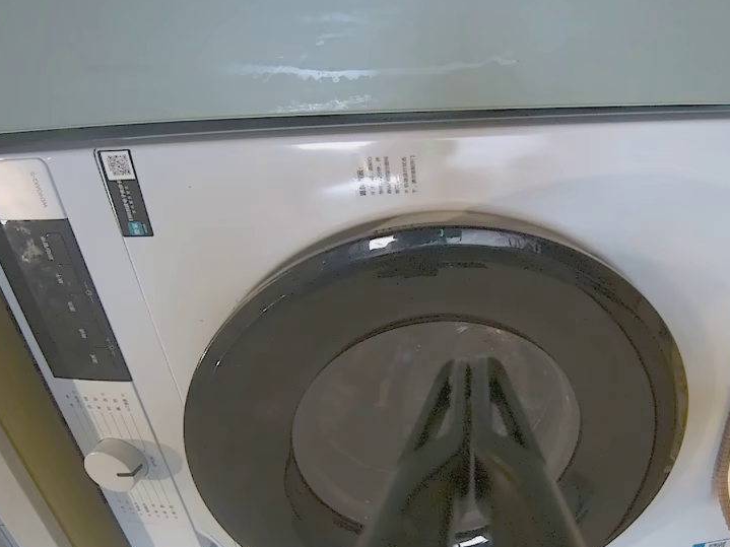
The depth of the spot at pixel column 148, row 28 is 0.375 m.
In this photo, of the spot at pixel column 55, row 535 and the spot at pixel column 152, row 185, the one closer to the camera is the spot at pixel column 152, row 185.
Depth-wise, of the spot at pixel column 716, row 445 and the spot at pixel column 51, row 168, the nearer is the spot at pixel column 51, row 168.
